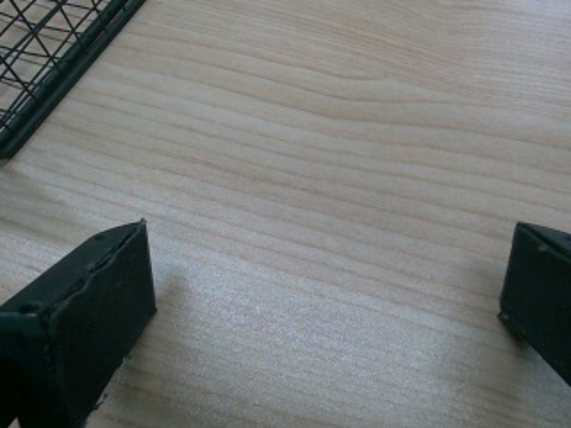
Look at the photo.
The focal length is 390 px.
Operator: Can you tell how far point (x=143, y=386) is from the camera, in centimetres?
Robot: about 9 centimetres
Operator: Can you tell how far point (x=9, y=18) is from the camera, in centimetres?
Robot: about 15 centimetres
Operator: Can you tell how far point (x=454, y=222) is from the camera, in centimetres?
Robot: about 11 centimetres
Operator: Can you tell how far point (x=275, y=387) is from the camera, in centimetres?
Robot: about 9 centimetres
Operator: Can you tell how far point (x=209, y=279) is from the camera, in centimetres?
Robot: about 10 centimetres
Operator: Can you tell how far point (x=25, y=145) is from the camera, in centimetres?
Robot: about 12 centimetres
